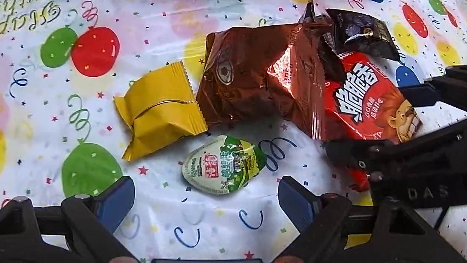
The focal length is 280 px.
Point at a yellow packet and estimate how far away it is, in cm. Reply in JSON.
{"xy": [161, 113], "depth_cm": 16.5}
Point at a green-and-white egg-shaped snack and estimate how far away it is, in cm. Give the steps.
Pixel: (223, 167)
Opposite edges: (196, 188), (248, 141)
Apparent span = sqrt((248 - 196)^2 + (188 - 141)^2) = 70 px
Real span: about 4.4 cm
Depth = focal length * real span / apparent span = 280 * 4.4 / 70 = 17.6 cm
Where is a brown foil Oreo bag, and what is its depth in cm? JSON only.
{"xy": [255, 84], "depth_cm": 15.4}
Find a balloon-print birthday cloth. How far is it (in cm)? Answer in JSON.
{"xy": [21, 73], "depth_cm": 19.9}
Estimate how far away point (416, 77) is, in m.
0.240
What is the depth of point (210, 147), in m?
0.176
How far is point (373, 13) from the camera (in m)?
0.273
